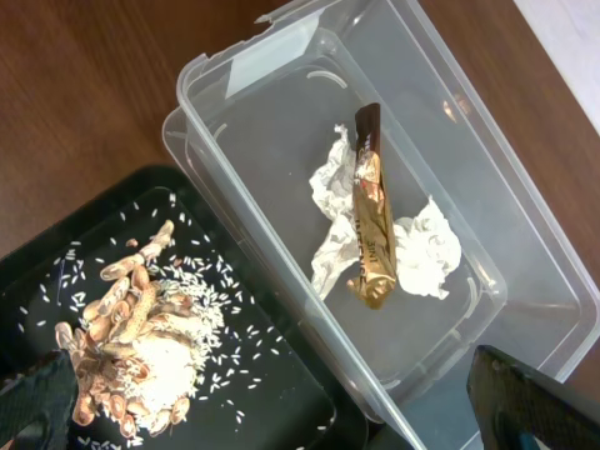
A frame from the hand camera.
Question: What's the z-distance of the point at (146, 134) from the camera? Report lengths in inches.
Answer: 12.7 in.

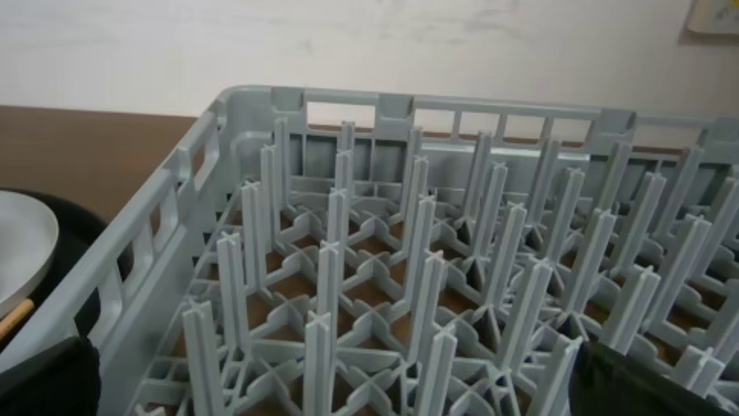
Question: What's the z-distance of the point at (652, 339) from the camera? Report lengths in inches.
Answer: 13.5 in.

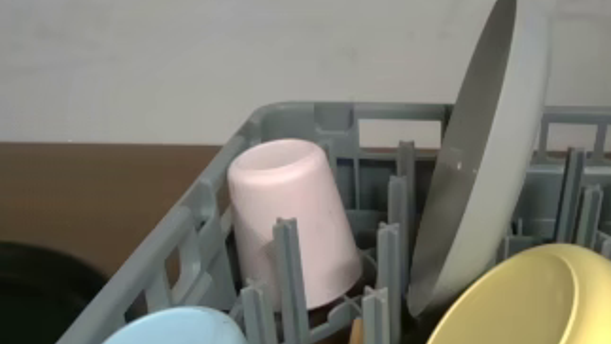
Question: What's the z-distance of the point at (424, 21) from the camera? Report lengths in inches.
Answer: 22.7 in.

